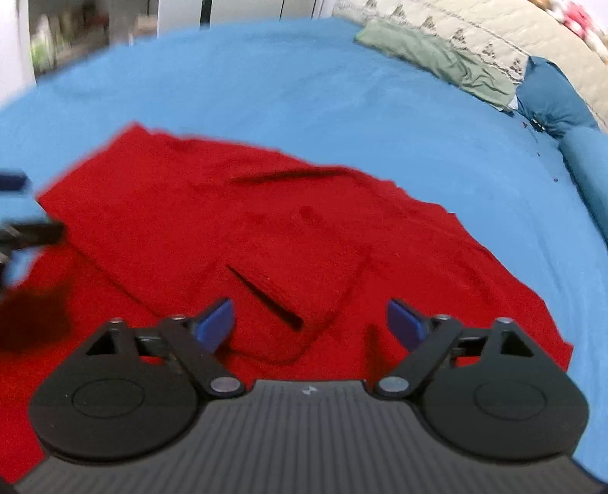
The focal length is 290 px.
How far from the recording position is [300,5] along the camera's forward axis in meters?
1.10

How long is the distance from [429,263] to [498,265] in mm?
93

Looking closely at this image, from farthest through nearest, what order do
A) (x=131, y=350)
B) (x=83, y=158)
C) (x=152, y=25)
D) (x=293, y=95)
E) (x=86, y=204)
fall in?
(x=152, y=25)
(x=293, y=95)
(x=83, y=158)
(x=86, y=204)
(x=131, y=350)

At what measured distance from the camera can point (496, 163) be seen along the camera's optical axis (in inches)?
17.09

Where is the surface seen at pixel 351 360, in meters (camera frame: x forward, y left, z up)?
(0.162, -0.029, -0.069)

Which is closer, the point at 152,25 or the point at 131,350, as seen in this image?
the point at 131,350

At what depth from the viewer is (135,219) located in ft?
0.63

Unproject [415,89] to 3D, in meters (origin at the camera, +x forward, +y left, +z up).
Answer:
(0.600, -0.280, 0.395)

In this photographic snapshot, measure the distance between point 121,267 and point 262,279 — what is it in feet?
0.30

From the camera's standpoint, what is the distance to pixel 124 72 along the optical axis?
1.231ft

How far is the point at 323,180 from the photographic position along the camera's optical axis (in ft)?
0.88

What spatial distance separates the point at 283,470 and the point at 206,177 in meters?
0.23

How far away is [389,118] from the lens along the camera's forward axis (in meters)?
0.42

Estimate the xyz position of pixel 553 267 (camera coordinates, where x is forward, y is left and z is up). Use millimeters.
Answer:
(277, -339, -31)

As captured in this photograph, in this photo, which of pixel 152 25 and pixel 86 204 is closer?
pixel 86 204

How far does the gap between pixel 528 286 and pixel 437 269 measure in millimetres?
140

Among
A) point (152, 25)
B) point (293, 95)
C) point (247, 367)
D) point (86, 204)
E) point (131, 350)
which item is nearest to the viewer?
point (131, 350)

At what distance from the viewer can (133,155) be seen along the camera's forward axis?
240 millimetres

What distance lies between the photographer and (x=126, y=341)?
0.236 ft

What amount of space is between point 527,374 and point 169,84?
0.51 metres

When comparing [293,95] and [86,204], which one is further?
[293,95]

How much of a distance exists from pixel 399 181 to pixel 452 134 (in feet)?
0.88

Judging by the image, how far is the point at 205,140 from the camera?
0.902 ft
